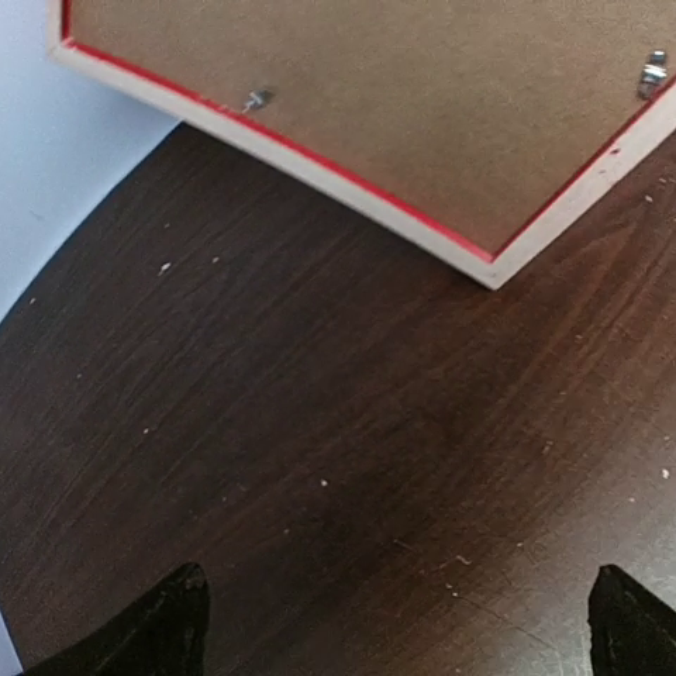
To center the small metal clip at (654,76) on the tool axis, the gripper moves 10.6cm right and 12.8cm up.
The small metal clip at (654,76) lies ahead of the gripper tips, along the gripper axis, by 12.7cm.
